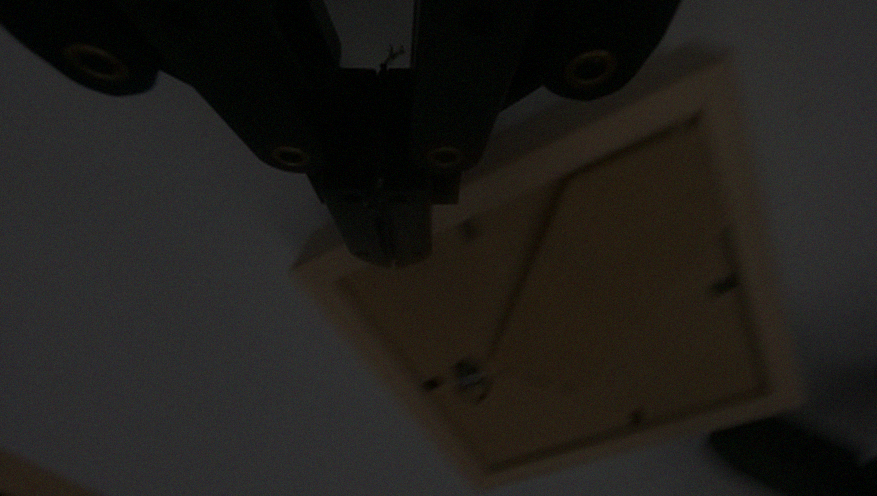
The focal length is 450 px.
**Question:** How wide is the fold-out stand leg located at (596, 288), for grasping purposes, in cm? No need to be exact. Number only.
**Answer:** 6

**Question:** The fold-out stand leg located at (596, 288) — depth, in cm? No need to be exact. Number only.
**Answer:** 12

